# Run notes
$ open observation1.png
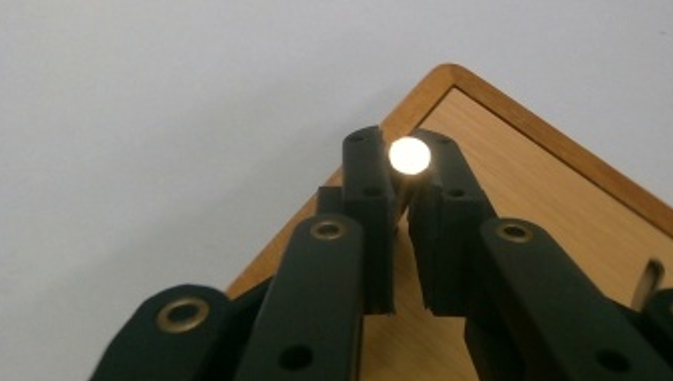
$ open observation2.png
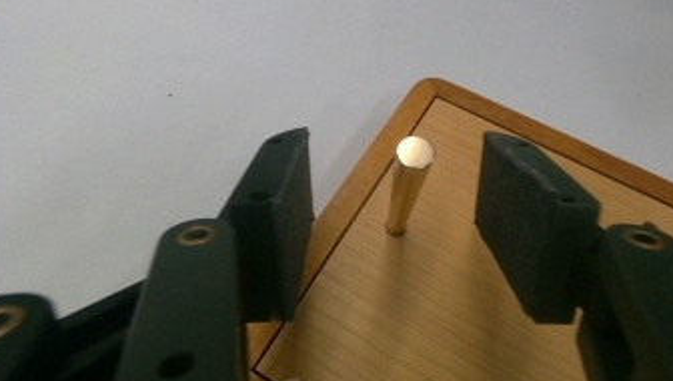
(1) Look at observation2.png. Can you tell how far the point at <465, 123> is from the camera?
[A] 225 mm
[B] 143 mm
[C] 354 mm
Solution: B
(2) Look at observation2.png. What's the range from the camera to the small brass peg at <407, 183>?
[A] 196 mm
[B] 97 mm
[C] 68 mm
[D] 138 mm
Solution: B
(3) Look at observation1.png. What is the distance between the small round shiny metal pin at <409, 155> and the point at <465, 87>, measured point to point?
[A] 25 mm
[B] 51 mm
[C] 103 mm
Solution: C
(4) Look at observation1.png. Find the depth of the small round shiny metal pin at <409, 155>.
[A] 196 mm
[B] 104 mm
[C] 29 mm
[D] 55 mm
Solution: B
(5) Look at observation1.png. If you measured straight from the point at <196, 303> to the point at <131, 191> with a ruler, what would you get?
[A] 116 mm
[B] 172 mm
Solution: A
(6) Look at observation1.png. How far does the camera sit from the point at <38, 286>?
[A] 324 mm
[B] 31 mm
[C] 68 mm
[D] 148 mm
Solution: D
